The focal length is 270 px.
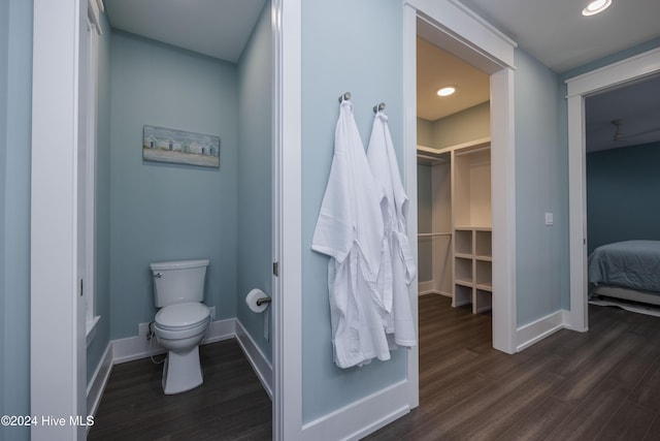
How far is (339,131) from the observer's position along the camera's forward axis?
121cm

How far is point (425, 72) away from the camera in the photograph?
107 inches

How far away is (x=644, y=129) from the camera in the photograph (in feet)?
14.8

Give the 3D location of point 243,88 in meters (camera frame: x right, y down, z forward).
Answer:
(-0.70, -1.08, 2.25)

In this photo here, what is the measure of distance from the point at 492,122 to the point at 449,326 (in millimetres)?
1881

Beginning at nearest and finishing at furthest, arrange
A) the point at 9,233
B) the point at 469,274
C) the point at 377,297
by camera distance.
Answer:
the point at 9,233
the point at 377,297
the point at 469,274

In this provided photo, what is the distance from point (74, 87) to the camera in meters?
0.84

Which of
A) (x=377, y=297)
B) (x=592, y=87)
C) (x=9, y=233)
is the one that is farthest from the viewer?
(x=592, y=87)

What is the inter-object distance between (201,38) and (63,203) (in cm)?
192

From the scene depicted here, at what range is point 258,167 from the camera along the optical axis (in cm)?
186

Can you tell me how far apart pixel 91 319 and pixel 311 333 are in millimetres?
1276

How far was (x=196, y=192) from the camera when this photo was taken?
2.33 meters

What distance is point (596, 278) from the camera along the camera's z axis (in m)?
3.54

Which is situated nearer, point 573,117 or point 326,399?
point 326,399

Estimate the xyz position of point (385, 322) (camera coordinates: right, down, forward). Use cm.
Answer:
(25, 47, 126)

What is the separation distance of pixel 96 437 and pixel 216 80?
252 centimetres

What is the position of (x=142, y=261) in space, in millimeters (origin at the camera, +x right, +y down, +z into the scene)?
(-1447, 319, 2123)

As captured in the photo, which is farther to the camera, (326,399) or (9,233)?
(326,399)

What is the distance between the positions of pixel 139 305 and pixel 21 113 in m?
1.70

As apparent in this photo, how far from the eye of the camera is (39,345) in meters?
0.80

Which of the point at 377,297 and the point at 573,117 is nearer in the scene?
the point at 377,297

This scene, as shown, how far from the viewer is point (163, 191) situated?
2.21m

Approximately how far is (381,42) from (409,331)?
4.74 ft
